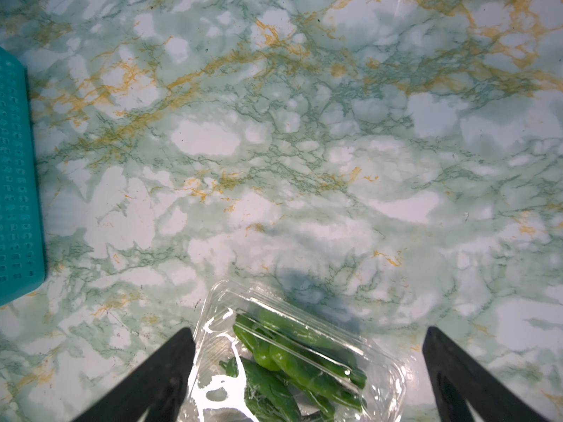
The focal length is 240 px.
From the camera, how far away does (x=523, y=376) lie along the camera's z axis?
0.198 meters

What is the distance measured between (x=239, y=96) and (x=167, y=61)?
100mm

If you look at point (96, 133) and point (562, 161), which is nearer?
point (562, 161)

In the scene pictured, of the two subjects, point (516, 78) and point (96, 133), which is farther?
point (96, 133)

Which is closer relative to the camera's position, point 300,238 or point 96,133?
point 300,238

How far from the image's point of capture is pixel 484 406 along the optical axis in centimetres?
6.0

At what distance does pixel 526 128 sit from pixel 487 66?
0.216 ft

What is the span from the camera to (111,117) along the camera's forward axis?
302 millimetres

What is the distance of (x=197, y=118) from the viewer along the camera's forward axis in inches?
10.84

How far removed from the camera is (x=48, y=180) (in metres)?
0.322

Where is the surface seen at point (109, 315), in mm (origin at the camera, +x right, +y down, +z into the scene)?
(-199, 114, 296)

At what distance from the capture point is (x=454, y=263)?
0.697ft

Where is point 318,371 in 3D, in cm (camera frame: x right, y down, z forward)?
(3.4, 13.5, 21.3)

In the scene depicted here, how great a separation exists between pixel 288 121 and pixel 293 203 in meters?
0.082

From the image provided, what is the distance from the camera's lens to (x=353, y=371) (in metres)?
0.220

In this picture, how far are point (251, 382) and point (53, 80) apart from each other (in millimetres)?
416

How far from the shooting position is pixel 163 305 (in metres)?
0.280
